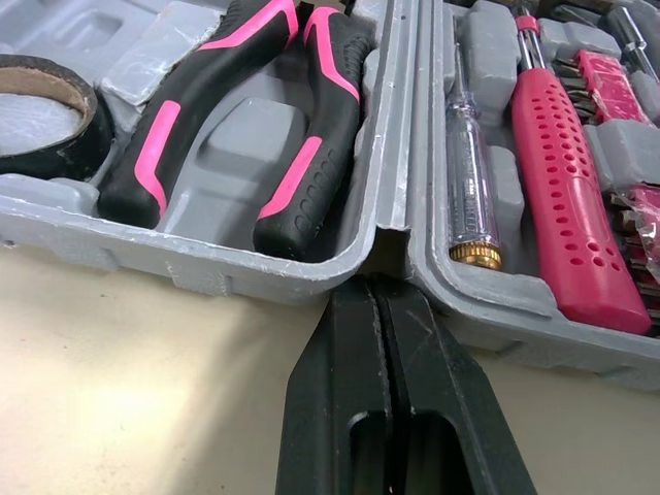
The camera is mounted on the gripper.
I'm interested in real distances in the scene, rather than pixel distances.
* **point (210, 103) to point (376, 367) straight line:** 8.3cm.
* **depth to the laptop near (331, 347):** Not in this picture.
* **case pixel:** (207, 272)
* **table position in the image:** (125, 403)
